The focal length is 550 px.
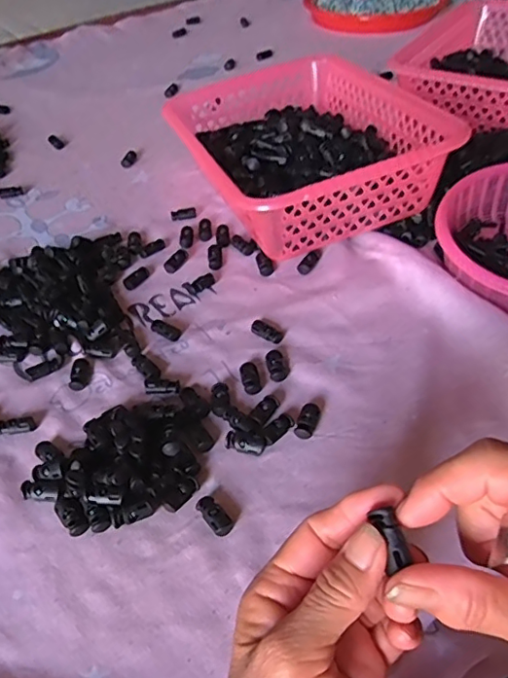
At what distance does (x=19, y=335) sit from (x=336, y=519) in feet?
1.123

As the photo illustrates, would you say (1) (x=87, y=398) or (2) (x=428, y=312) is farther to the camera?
(2) (x=428, y=312)

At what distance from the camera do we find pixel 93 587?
30.7 cm

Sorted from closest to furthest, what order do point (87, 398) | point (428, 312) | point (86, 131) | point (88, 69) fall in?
point (87, 398), point (428, 312), point (86, 131), point (88, 69)

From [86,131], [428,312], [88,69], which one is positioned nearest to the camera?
[428,312]

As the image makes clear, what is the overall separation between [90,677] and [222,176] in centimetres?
41.4

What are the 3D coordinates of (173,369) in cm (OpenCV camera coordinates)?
(-6.6, 2.6, 44.4)

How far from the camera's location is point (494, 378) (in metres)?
0.431

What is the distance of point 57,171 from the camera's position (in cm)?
69.8

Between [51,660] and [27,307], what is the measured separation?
0.312m

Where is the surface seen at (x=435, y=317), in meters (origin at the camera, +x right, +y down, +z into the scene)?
(0.151, -0.014, 0.483)

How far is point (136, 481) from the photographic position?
1.127ft

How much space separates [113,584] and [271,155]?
1.392ft

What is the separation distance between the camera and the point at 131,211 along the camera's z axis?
2.075 feet

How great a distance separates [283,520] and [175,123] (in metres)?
0.451

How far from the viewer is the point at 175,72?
923 mm

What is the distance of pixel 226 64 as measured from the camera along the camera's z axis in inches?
36.12

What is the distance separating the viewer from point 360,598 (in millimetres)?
203

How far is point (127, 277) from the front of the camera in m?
0.530

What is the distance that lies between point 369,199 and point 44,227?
0.339 meters

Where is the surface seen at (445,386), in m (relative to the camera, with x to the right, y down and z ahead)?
(0.144, 0.039, 0.428)

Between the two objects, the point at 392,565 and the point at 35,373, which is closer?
the point at 392,565

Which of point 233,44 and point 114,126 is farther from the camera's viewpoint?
point 233,44
